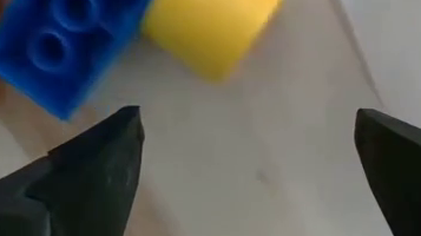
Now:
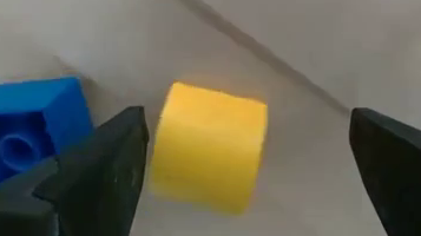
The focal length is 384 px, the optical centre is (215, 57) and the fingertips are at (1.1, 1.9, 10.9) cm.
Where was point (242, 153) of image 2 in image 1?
[243, 23]
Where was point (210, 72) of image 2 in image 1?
out of view
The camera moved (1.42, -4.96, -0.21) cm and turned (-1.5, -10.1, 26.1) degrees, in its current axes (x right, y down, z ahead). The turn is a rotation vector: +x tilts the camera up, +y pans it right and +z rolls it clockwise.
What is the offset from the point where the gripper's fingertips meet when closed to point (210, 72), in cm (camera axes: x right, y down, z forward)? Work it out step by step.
Match in image 1: out of view, so can't triangulate
Estimated depth ≈ 11.7 cm
Right of the camera = (x - centre x) · depth / focal length = (210 - 215) · 11.7 / 384 = -0.2 cm
Down from the camera = (y - centre y) · depth / focal length = (72 - 57) · 11.7 / 384 = 0.5 cm
Offset = (right, down, depth) - fingertips = (-0.2, 0.5, 11.7) - (1.1, 1.9, 10.9) = (-1.3, -1.4, 0.8) cm
Between the fingers? maybe
